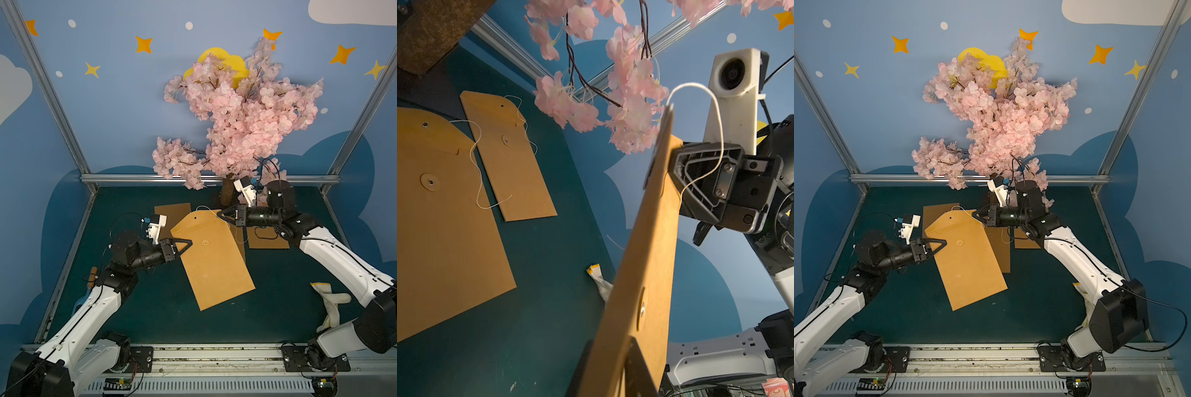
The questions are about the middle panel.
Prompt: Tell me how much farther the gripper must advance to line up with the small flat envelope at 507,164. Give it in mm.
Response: 381 mm

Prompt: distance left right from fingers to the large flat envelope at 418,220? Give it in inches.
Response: 9.2 in left

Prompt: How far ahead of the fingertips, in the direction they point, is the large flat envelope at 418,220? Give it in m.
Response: 0.176 m

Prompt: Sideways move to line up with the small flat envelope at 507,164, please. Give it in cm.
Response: 20.9 cm left

